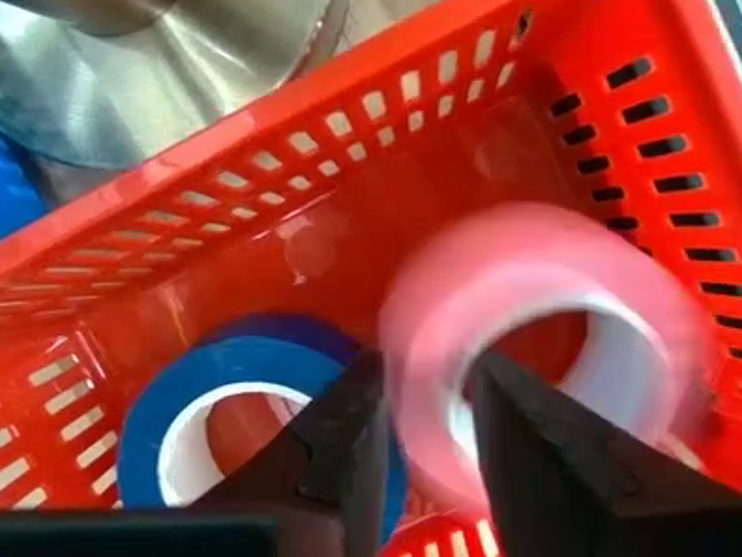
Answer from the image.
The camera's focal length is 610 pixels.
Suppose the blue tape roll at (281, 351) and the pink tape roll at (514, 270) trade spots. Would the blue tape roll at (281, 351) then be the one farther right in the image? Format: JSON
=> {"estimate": "yes"}
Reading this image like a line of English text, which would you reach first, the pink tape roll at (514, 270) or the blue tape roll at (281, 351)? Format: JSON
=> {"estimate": "the blue tape roll"}
